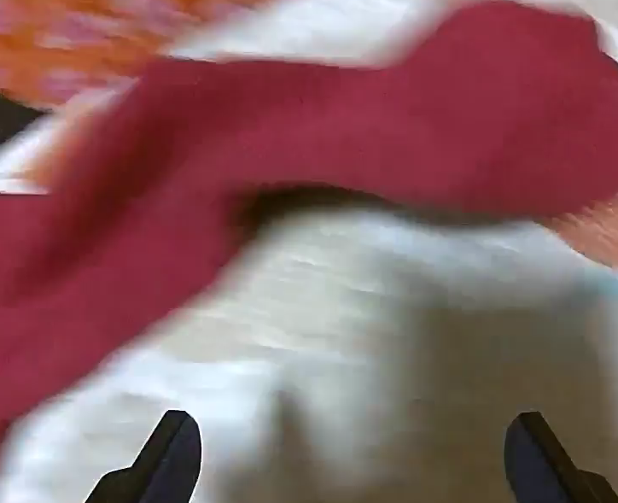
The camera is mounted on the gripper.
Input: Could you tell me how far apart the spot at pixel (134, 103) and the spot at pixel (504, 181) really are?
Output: About 0.154 m
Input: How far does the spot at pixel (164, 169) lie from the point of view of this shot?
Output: About 0.219 m
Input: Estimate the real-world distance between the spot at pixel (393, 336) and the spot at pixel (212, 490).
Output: About 0.079 m
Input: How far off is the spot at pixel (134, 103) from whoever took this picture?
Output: About 0.213 m
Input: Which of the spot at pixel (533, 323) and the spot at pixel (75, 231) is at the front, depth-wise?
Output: The spot at pixel (533, 323)
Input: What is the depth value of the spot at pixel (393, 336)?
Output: About 0.176 m
